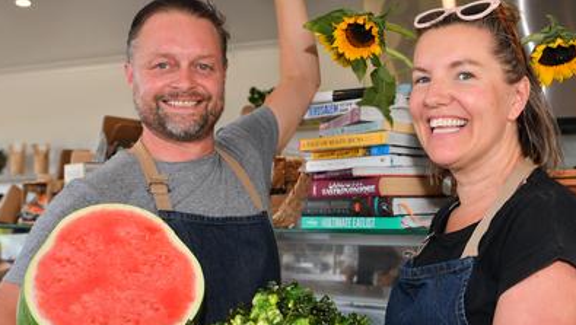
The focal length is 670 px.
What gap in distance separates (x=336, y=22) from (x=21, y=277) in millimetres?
952

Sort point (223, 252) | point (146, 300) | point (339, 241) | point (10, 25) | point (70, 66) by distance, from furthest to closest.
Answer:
point (70, 66)
point (10, 25)
point (339, 241)
point (223, 252)
point (146, 300)

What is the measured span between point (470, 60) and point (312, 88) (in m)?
1.05

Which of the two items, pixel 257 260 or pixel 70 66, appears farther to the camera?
pixel 70 66

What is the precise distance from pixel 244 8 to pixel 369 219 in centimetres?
439

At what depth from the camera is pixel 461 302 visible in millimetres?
1277

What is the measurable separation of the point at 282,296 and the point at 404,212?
1.11 meters

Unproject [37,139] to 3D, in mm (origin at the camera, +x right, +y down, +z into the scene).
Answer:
(-3324, -313, 9110)

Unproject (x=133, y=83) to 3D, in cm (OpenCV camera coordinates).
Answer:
(-45, -23, 197)

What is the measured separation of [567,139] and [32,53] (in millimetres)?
6135

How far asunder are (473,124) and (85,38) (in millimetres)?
6680

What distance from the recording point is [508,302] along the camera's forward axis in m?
1.11

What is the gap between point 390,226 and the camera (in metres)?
2.02

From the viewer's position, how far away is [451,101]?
141 centimetres

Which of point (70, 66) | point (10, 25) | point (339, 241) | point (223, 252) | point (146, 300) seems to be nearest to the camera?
point (146, 300)

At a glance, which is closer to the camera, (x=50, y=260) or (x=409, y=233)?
(x=50, y=260)

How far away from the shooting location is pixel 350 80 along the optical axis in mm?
6678

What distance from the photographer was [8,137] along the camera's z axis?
9356 millimetres

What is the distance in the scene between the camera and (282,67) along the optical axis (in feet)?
7.79

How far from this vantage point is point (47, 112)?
898 cm

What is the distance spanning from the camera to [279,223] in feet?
7.76

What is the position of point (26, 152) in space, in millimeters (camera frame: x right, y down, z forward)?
(-3414, -137, 9001)

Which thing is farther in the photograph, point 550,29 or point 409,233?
point 409,233
